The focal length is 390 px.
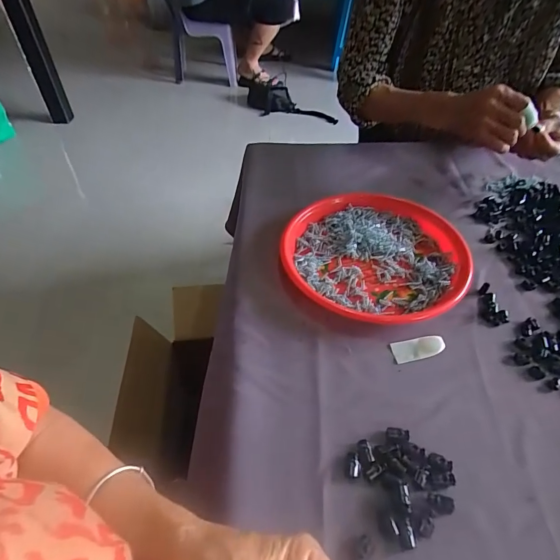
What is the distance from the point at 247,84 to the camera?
2.104m

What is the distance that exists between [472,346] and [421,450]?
142 millimetres

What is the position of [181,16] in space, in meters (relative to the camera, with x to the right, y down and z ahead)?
(-0.510, -1.371, 2.010)

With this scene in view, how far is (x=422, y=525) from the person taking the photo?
313 mm

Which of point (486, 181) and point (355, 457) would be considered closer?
point (355, 457)

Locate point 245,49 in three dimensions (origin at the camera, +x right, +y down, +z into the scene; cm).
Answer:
(-18.3, -121.7, 204.4)

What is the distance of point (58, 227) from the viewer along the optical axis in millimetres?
1929

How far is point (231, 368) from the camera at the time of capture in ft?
1.359

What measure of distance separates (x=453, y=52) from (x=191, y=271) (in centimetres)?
91.1

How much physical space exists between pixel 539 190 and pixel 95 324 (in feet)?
4.158

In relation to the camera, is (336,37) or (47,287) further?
(336,37)

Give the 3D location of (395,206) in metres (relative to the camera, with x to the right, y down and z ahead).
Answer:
(0.171, -0.108, 0.572)

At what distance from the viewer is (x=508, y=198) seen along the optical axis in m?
0.598

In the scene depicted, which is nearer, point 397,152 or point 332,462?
point 332,462

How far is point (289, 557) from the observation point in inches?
8.60

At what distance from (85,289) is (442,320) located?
1181 millimetres

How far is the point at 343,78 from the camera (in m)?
0.683

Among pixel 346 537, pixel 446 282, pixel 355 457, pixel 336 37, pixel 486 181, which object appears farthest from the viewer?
pixel 336 37

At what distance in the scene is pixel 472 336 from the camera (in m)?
0.440

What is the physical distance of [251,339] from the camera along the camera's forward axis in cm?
44.3

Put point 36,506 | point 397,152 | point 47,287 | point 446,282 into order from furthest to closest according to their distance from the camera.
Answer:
point 47,287 → point 397,152 → point 446,282 → point 36,506

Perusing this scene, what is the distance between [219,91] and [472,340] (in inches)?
79.90

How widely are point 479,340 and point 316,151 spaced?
17.57 inches
